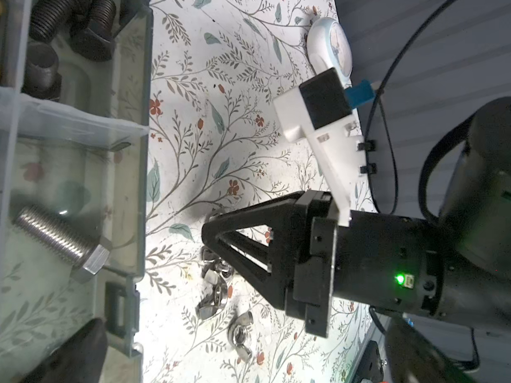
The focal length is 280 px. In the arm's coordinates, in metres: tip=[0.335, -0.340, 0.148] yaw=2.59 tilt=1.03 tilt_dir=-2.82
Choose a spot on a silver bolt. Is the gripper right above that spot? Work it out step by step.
Silver bolt: at (84, 253)
Spot straight below the gripper: (116, 303)
Error right in the image ≈ -0.015 m
Error up in the image ≈ 0.025 m
Image right, in the arm's axes = (cos(yaw), sin(yaw)) = (cos(2.59), sin(2.59)) = (-0.852, 0.524)
Image up, in the arm's axes = (-sin(yaw), cos(yaw)) = (-0.524, -0.852)
Move = error right · image right + error up · image up = -0.015 · (-0.852, 0.524) + 0.025 · (-0.524, -0.852) = (0.000, -0.029) m
New position = tip + move = (0.335, -0.340) + (0.000, -0.029) = (0.335, -0.369) m
Length of the move = √(0.000² + (-0.029)²) = 0.029 m
Lined up (within 0.02 m)? 0.029 ≥ 0.02, so no
